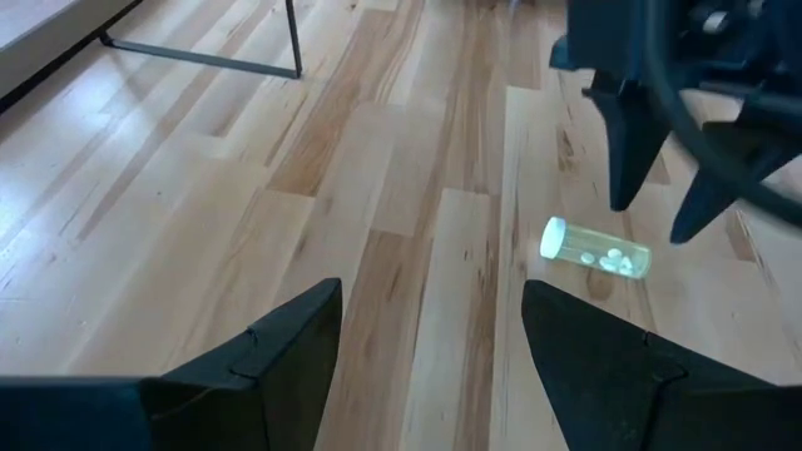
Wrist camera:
Q1. Would the gripper have to move left or right to meet the white cap? Reply in plain English.
A1. Right!

Q2. Give me the depth of the white cap. Reply in plain English.
A2. 0.258 meters or so.

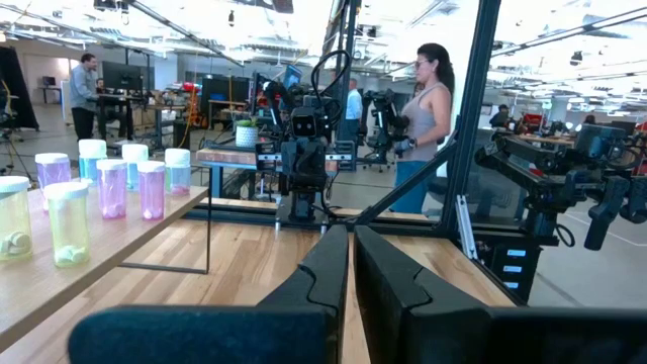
Q3. Would the gripper have to move left or right to meet the white cap at (66, 190)? Reply in plain English.
A3. Left!

Q4. Give me the depth of the pink bottle at (149, 167). Reply in plain English.
A4. 0.338 meters or so.

